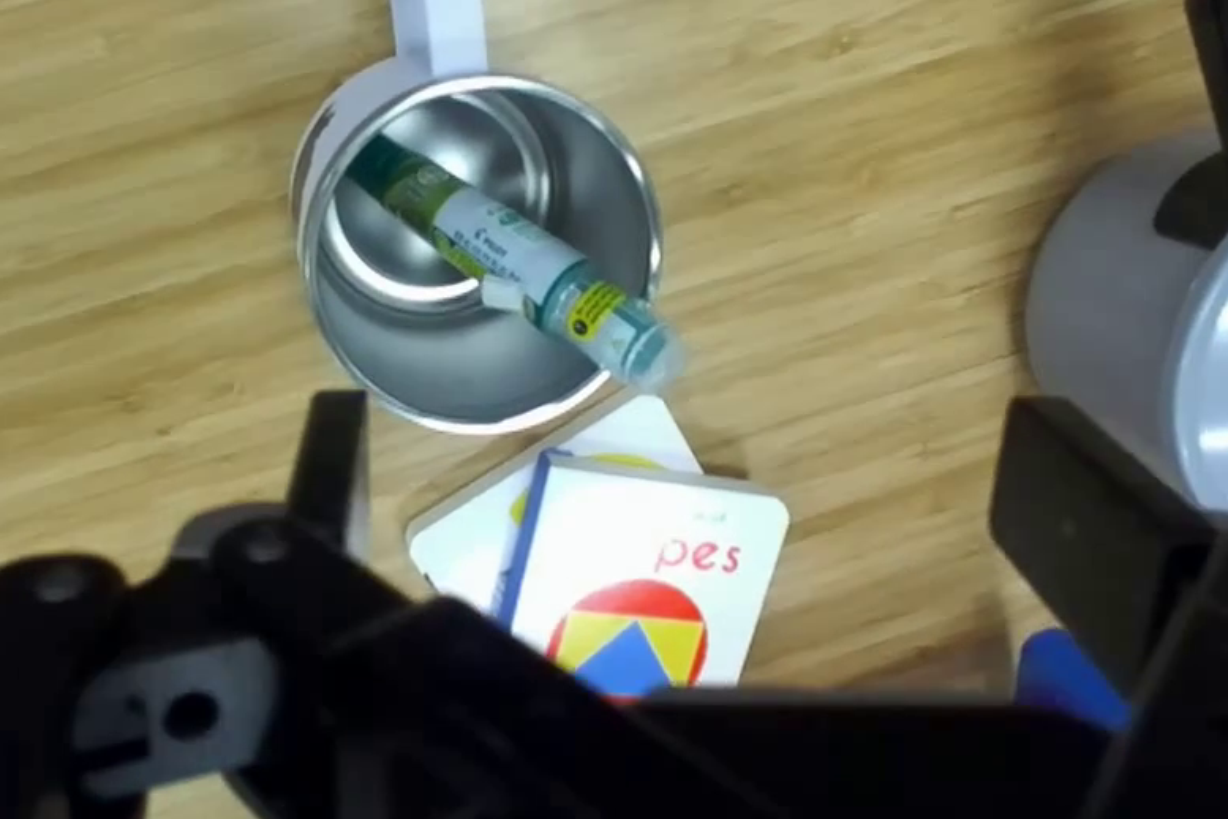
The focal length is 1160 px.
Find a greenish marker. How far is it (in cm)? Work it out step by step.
Position in the image: (508, 247)
Opposite edges: (487, 306), (537, 225)
Apparent span = sqrt((537 - 487)^2 + (306 - 225)^2) = 95 px
Actual span: about 2.4 cm
Distance from the camera = focal length * actual span / apparent span = 1160 * 2.4 / 95 = 29.3 cm
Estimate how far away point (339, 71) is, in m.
0.35
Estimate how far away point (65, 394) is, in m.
0.36
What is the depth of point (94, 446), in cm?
37.2
